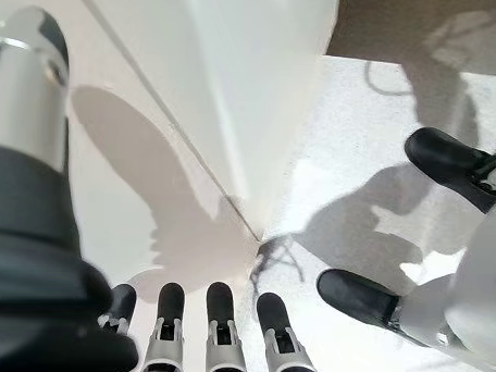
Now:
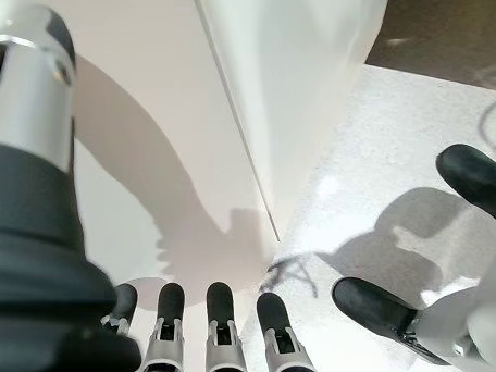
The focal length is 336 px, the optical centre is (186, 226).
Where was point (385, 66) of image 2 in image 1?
[346, 56]
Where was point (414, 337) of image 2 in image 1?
[399, 325]
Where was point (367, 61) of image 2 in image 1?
[327, 52]
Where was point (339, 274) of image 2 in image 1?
[324, 263]
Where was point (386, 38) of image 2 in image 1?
[343, 28]
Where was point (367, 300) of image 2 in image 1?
[352, 290]
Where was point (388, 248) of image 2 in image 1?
[366, 236]
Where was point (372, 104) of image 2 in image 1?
[336, 95]
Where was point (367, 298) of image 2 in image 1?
[351, 288]
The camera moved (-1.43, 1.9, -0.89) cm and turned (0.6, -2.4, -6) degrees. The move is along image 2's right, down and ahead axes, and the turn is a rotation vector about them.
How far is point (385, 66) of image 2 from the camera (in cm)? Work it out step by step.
Match in image 1: (346, 56)
Lens distortion: too large to triangulate
Depth ≈ 64.6 cm
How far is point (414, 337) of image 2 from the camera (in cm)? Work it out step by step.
Match in image 1: (399, 325)
Lens distortion: too large to triangulate
Depth ≈ 49.9 cm
